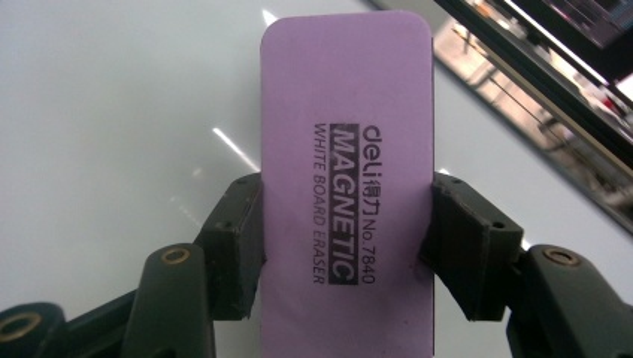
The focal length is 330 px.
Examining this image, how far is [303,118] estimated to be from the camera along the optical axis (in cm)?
9.9

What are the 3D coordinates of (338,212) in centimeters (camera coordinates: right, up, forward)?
(0.7, -1.0, 9.8)

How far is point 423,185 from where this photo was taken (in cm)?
9.5

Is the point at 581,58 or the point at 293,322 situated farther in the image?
the point at 581,58

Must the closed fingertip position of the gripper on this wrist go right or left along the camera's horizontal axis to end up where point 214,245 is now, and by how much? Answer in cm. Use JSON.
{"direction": "left", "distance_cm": 3.2}

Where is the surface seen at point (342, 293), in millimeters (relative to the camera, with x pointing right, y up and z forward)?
(8, -35, 99)

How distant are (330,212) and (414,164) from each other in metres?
0.029

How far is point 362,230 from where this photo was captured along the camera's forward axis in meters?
0.097

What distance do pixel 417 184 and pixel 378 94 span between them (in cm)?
2.9

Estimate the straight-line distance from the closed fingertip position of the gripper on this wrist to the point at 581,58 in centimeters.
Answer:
150.4

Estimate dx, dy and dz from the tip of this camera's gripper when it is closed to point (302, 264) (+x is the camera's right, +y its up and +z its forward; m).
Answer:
(-0.013, -0.018, -0.012)

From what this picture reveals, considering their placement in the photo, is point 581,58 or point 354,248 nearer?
point 354,248

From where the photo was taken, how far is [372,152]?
0.316ft

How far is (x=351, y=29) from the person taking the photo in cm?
9.5

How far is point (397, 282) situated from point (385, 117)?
0.049 metres

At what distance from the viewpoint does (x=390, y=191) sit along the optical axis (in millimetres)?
96

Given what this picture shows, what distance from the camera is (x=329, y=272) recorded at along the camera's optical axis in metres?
0.100

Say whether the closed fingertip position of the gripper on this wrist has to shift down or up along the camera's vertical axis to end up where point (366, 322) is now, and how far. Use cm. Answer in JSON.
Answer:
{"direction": "down", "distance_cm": 3.5}

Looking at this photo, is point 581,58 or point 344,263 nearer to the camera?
point 344,263

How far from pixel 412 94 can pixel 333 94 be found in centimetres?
2.3

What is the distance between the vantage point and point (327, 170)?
98 mm

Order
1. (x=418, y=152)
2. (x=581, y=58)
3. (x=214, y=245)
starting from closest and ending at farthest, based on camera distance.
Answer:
(x=214, y=245) < (x=418, y=152) < (x=581, y=58)

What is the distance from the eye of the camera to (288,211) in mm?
101

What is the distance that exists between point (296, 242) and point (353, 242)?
0.69 inches

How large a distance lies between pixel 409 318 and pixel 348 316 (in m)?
0.018

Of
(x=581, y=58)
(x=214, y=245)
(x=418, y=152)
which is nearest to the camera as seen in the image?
(x=214, y=245)

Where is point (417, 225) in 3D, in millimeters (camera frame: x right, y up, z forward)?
(30, -14, 96)
